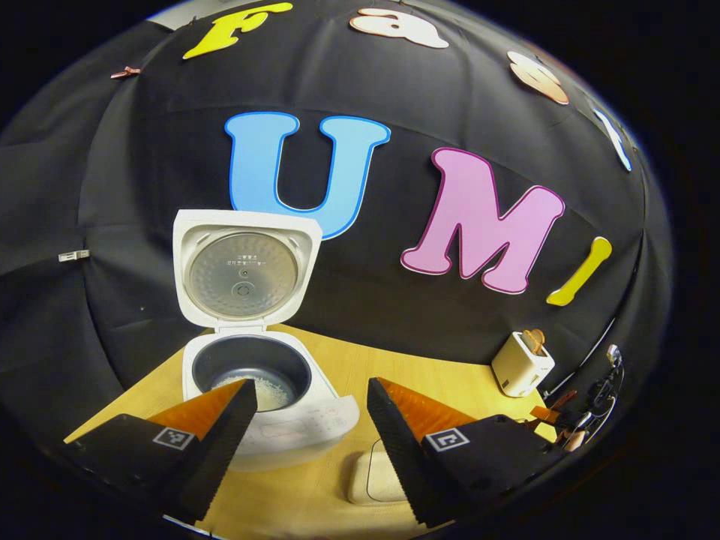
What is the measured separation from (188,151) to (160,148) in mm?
111

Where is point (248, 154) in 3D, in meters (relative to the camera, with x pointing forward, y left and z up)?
(0.399, 0.213, 0.271)

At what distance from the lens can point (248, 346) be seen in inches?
16.21

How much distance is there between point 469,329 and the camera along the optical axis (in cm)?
60.7

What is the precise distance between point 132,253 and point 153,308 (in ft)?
0.735

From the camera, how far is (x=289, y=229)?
355 mm

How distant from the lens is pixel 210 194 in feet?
1.457

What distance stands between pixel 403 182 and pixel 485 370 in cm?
73.4

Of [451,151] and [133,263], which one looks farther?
[133,263]

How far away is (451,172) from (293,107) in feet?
1.077

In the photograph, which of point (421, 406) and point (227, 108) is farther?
point (227, 108)

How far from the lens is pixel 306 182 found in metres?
0.431

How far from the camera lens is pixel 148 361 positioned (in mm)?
529

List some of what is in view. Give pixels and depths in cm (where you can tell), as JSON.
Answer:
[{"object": "white rice cooker", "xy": [283, 428], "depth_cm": 21.2}, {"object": "cream container", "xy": [369, 474]}]

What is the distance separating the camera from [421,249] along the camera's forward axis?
0.483 m

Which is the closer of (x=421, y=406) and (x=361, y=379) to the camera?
(x=421, y=406)

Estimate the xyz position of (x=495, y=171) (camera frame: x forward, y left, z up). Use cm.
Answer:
(37.7, -27.3, 21.2)

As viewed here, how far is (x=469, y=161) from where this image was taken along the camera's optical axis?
375 mm
